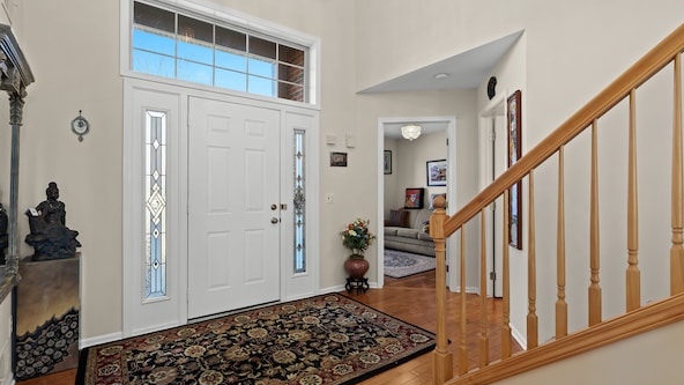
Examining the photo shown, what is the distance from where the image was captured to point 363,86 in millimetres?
4121

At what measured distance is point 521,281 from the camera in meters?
2.68

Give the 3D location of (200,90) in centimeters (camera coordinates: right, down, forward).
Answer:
(-129, -93, 315)

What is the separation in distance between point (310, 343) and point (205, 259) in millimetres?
1283

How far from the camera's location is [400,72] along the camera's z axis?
3.65 metres

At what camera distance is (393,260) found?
19.0ft

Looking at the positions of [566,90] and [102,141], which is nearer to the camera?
[566,90]

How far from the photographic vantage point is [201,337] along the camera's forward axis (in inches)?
110

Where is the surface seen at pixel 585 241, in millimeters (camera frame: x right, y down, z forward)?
(1481, 295, 2109)

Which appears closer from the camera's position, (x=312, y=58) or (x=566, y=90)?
(x=566, y=90)

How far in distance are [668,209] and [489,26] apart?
1.82 meters

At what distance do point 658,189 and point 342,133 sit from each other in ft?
9.60

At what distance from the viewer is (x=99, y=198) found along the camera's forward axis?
2.70 meters

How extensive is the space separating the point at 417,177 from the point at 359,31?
13.6 feet

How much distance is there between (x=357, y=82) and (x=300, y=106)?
87 cm

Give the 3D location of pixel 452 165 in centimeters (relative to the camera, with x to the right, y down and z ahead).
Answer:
(131, -32, 410)

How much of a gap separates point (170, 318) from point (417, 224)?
491 centimetres

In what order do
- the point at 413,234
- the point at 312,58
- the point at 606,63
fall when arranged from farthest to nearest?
the point at 413,234
the point at 312,58
the point at 606,63

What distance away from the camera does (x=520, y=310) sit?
8.96 feet

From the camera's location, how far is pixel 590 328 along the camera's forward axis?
125cm

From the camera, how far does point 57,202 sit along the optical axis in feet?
7.94

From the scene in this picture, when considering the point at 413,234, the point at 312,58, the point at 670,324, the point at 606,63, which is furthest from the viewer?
the point at 413,234
